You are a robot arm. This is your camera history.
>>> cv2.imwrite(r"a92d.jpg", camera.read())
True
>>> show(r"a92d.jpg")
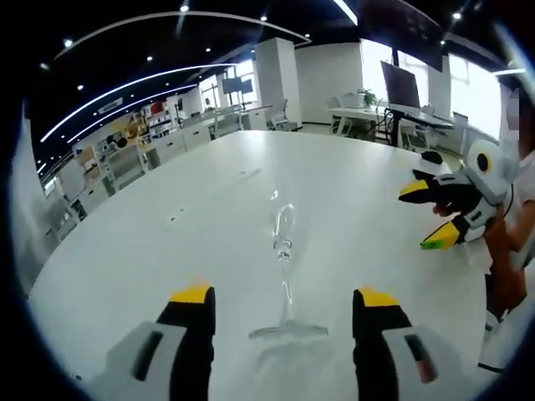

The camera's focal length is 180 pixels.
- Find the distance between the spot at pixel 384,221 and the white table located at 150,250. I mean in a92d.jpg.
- approximately 432 millimeters
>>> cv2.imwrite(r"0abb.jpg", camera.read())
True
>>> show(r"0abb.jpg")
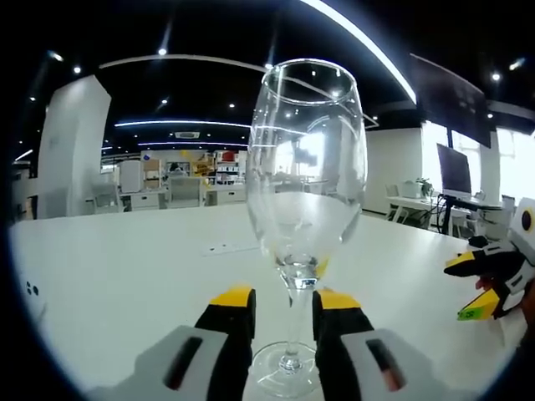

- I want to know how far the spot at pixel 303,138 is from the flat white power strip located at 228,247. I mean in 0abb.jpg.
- approximately 382 millimeters
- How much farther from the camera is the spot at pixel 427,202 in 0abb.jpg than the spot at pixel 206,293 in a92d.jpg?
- 1552 millimeters
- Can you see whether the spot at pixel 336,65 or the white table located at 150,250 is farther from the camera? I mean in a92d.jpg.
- the spot at pixel 336,65
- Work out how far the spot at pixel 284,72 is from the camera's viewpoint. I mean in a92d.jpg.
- approximately 3136 millimeters
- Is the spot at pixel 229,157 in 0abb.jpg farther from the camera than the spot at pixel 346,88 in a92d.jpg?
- yes
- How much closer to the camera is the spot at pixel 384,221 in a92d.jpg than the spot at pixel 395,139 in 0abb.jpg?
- 3768 millimeters
